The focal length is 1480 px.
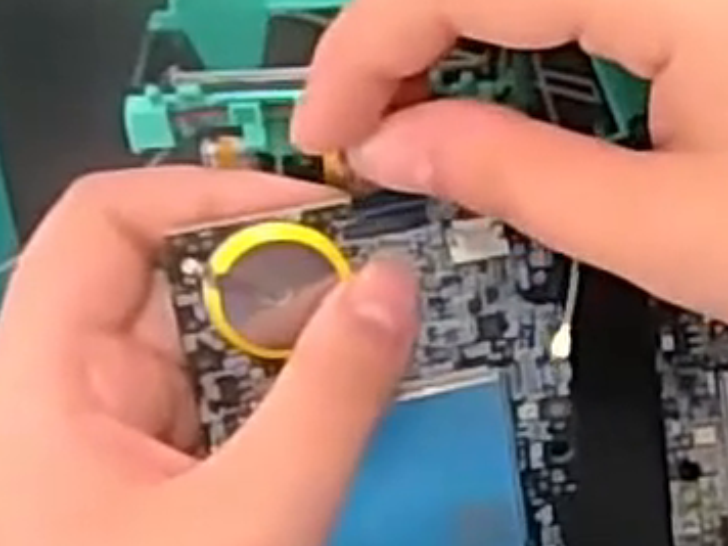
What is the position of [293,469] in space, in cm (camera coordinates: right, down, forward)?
(-1.1, 3.2, 24.3)

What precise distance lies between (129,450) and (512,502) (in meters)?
0.077

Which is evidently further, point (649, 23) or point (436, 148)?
point (436, 148)

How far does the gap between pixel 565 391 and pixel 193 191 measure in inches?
3.03

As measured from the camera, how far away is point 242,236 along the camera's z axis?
258 millimetres

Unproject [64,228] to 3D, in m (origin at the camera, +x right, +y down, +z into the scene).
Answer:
(-0.048, -0.007, 0.256)

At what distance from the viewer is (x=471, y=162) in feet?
0.757

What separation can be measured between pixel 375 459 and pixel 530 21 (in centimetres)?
10.0

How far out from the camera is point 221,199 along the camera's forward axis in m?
0.258

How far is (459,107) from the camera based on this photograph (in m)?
0.231

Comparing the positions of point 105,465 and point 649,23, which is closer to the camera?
point 649,23

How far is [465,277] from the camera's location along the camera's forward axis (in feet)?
0.868

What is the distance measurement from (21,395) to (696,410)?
0.134 metres

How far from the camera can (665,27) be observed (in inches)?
7.81

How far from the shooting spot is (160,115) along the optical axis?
27.7 centimetres

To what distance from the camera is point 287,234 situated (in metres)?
0.257

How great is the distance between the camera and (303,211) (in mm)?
259

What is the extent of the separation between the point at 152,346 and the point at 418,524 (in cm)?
6.1

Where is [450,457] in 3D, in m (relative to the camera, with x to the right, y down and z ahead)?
(0.016, 0.034, 0.277)

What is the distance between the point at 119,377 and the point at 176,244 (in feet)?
0.078
